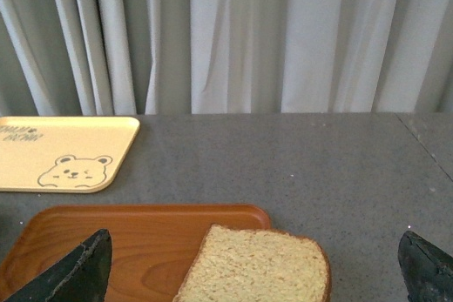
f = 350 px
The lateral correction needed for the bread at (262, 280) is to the right.
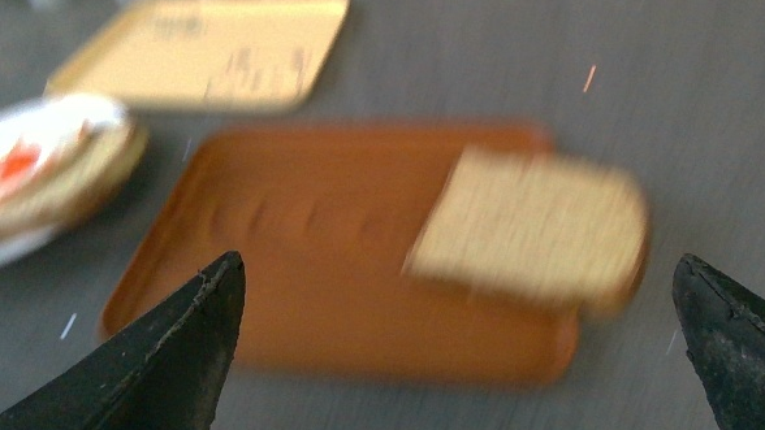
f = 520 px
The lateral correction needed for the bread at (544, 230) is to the right.
